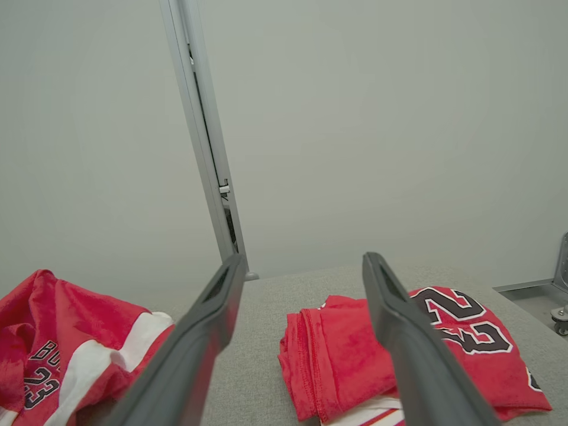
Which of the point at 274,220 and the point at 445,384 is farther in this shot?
the point at 274,220

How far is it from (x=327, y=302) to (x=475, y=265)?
26.72 inches

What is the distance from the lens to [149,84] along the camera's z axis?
2.138ft

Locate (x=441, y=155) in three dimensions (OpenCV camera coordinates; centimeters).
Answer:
(40.3, -14.7, 72.9)

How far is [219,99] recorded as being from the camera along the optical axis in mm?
676

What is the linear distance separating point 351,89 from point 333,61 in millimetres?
72

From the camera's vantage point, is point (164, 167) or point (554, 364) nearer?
point (554, 364)

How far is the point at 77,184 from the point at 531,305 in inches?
50.10

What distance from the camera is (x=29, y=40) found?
608 millimetres

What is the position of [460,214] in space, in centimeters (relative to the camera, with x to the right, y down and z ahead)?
(48.3, 0.5, 77.8)

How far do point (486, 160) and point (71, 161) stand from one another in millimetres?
1012

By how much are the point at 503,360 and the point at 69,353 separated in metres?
0.37

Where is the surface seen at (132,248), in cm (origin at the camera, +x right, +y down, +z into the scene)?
(-37.7, 8.9, 75.1)

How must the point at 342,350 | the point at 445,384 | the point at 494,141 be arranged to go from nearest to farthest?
the point at 445,384 → the point at 342,350 → the point at 494,141

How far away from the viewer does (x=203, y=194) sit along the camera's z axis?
729 mm

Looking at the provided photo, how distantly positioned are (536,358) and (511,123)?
65.9 centimetres

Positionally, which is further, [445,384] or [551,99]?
[551,99]

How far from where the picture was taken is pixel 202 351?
72mm

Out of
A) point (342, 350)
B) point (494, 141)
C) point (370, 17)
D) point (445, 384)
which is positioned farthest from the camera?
point (494, 141)

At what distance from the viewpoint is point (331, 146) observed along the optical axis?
2.349ft

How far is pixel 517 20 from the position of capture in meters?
0.64

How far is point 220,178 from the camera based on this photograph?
0.73 meters

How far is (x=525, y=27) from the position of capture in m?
0.64
